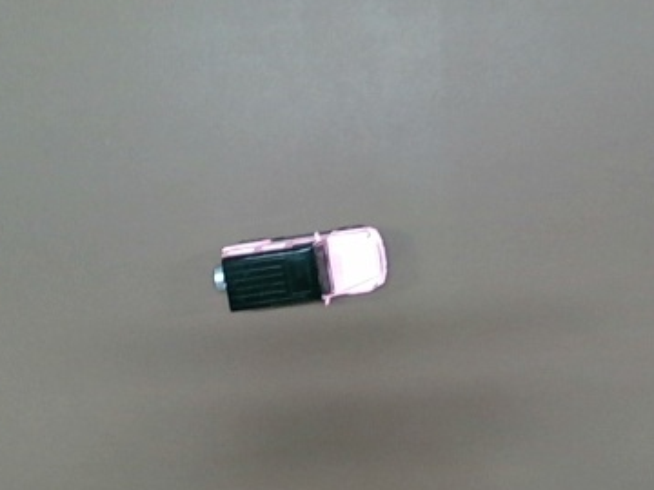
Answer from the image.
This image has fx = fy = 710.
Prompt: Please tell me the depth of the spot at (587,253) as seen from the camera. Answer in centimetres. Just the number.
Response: 55.7

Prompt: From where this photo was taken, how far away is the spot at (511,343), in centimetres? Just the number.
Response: 57.0

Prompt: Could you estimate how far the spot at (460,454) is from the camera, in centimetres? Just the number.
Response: 58.4

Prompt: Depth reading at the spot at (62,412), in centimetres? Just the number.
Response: 59.8

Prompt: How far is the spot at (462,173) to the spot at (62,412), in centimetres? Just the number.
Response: 38.4

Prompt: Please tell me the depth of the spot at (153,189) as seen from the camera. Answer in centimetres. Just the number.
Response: 57.1

